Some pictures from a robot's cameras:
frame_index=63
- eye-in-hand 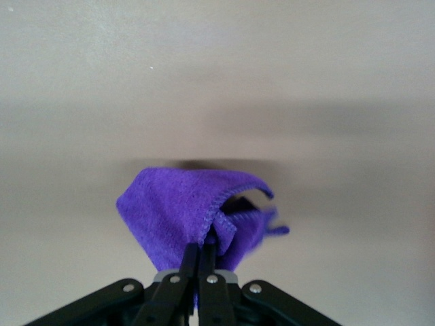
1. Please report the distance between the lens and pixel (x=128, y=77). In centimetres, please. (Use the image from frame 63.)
23.7
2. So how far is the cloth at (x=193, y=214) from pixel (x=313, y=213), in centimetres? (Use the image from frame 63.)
16.8
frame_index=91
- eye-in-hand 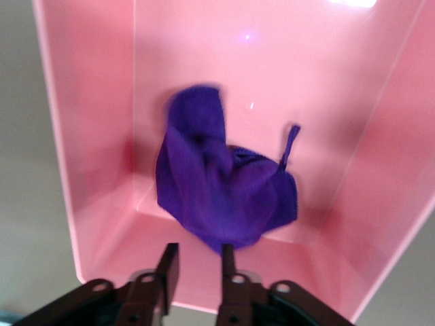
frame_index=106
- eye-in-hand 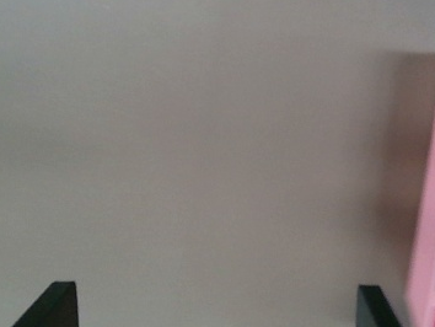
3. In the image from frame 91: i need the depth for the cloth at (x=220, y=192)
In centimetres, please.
21.4
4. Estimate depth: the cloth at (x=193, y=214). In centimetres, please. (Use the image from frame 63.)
15.9
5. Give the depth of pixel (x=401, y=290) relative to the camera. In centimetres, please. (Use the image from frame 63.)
31.1
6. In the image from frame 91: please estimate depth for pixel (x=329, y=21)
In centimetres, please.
20.7
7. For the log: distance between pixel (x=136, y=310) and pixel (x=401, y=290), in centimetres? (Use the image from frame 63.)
33.8
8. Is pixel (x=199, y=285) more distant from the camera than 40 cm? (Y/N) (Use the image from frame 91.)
N
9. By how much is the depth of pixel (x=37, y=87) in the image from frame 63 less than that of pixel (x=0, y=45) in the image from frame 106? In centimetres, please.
30.4
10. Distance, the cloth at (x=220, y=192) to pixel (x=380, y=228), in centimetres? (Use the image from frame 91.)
12.5
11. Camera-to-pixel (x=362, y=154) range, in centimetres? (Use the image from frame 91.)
24.3
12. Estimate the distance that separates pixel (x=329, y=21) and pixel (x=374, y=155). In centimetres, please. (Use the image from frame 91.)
11.7
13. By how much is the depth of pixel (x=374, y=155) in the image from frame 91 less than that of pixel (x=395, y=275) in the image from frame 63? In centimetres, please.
8.0
